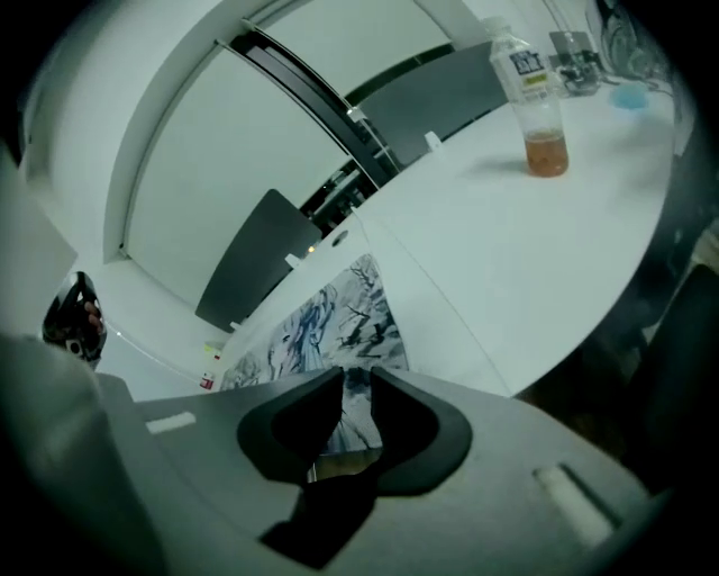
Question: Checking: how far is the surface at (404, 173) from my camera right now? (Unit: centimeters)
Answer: 45.5

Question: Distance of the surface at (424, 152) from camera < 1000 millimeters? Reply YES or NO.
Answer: YES.

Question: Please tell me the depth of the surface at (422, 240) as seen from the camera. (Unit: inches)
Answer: 9.3

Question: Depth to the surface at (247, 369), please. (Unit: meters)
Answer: 0.397

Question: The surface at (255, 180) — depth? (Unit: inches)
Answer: 22.1

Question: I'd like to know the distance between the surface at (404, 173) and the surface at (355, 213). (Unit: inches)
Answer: 7.8

